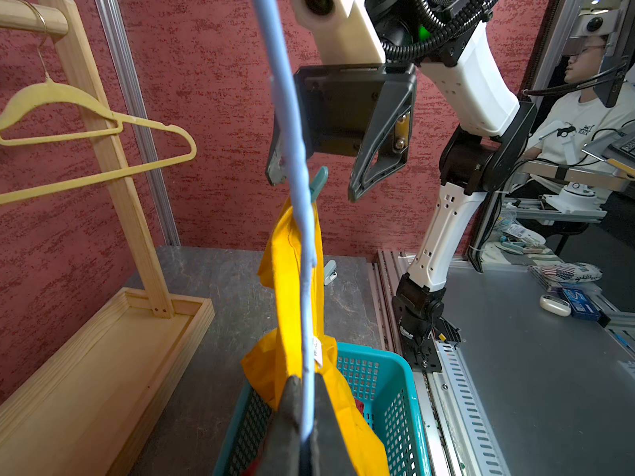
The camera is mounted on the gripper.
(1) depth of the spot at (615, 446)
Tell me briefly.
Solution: 19 inches or so.
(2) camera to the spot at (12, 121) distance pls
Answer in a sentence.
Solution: That's 13 inches.
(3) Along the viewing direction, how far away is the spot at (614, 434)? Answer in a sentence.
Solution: The depth is 19 inches.
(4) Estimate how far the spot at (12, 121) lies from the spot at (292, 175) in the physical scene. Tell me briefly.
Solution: Around 20 inches.
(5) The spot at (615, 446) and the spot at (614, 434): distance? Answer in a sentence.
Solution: It's about 1 inch.
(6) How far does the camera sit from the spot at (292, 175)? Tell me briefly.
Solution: Somewhere near 2 inches.
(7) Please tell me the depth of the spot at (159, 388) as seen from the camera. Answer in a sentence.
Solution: The spot at (159, 388) sits about 18 inches away.
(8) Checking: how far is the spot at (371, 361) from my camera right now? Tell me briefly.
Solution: Somewhere near 19 inches.
